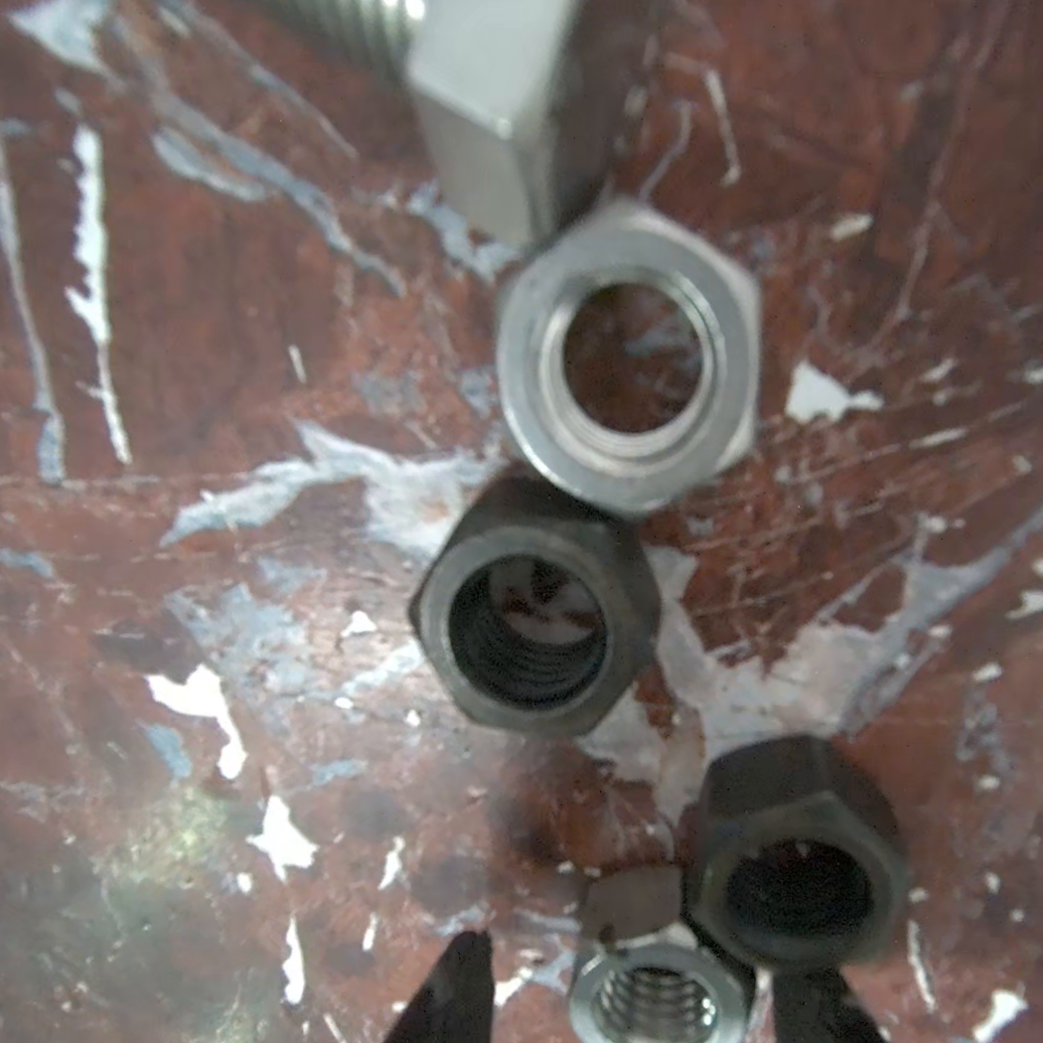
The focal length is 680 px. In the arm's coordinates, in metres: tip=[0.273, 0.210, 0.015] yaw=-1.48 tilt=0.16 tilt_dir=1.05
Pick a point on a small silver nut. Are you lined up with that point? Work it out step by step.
Small silver nut: at (662, 1003)
Where the gripper would land: (616, 965)
Gap right in the image ≈ 0.007 m
Gap up in the image ≈ -0.006 m
Image right, in the arm's axes = (cos(yaw), sin(yaw)) = (cos(-1.48), sin(-1.48)) = (0.091, -0.996)
Image up, in the arm's axes = (-sin(yaw), cos(yaw)) = (0.996, 0.091)
Move = gap right · image right + gap up · image up = 0.007 · (0.091, -0.996) + (-0.006) · (0.996, 0.091) = (-0.005, -0.008) m
New position = tip + move = (0.273, 0.210) + (-0.005, -0.008) = (0.268, 0.202) m
Distance to move = √((-0.005)² + (-0.008)²) = 0.009 m
Lined up (within 0.02 m)? 0.009 < 0.02, so yes
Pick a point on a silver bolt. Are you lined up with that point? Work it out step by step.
Silver bolt: at (488, 82)
Where the gripper would land: (616, 965)
Gap right in the image ≈ -0.006 m
Gap up in the image ≈ 0.093 m
Image right, in the arm's axes = (cos(yaw), sin(yaw)) = (cos(-1.48), sin(-1.48)) = (0.091, -0.996)
Image up, in the arm's axes = (-sin(yaw), cos(yaw)) = (0.996, 0.091)
Move = gap right · image right + gap up · image up = -0.006 · (0.091, -0.996) + 0.093 · (0.996, 0.091) = (0.092, 0.014) m
New position = tip + move = (0.273, 0.210) + (0.092, 0.014) = (0.365, 0.224) m
Distance to move = √(0.092² + 0.014²) = 0.093 m
Lined up (within 0.02 m)? 0.093 ≥ 0.02, so no
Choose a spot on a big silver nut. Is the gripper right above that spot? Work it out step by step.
Big silver nut: at (629, 355)
Where the gripper would land: (616, 965)
Gap right in the image ≈ 0.001 m
Gap up in the image ≈ 0.075 m
Image right, in the arm's axes = (cos(yaw), sin(yaw)) = (cos(-1.48), sin(-1.48)) = (0.091, -0.996)
Image up, in the arm's axes = (-sin(yaw), cos(yaw)) = (0.996, 0.091)
Move = gap right · image right + gap up · image up = 0.001 · (0.091, -0.996) + 0.075 · (0.996, 0.091) = (0.075, 0.006) m
New position = tip + move = (0.273, 0.210) + (0.075, 0.006) = (0.348, 0.216) m
Distance to move = √(0.075² + 0.006²) = 0.075 m
Lined up (within 0.02 m)? 0.075 ≥ 0.02, so no
